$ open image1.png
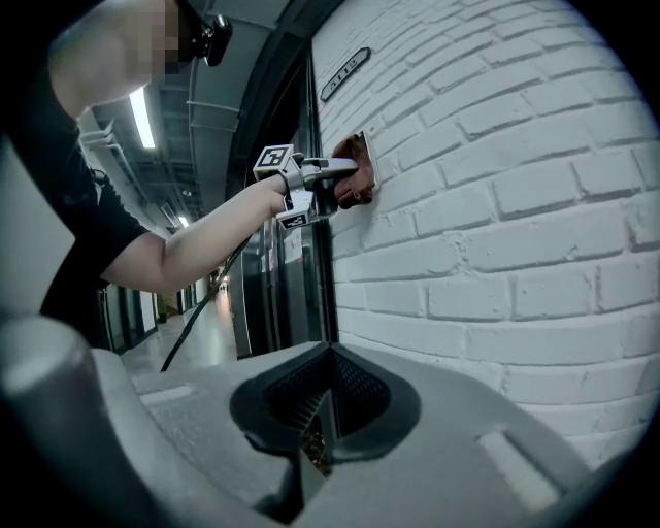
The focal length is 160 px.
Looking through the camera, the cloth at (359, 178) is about 27cm away.
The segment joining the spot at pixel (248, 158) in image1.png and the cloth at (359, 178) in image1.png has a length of 278cm.
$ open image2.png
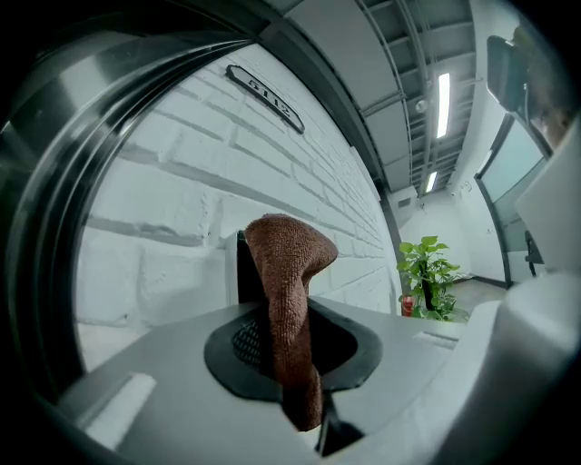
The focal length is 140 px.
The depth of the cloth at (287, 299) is 7cm.
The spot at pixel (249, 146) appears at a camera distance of 17cm.
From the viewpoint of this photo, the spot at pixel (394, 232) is 264cm away.
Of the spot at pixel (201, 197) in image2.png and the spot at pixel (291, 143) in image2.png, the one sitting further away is the spot at pixel (291, 143) in image2.png.
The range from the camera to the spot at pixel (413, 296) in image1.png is 24cm.
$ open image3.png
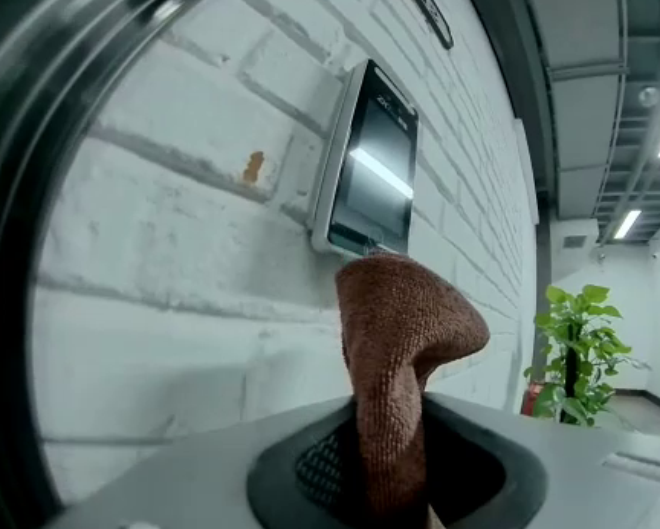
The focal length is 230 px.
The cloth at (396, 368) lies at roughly 7cm from the camera.
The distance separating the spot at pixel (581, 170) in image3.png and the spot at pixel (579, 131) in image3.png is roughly 64cm.
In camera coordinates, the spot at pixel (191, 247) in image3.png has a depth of 10cm.
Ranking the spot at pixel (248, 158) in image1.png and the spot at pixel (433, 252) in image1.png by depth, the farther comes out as the spot at pixel (248, 158) in image1.png.
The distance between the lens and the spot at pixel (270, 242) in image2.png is 9cm.
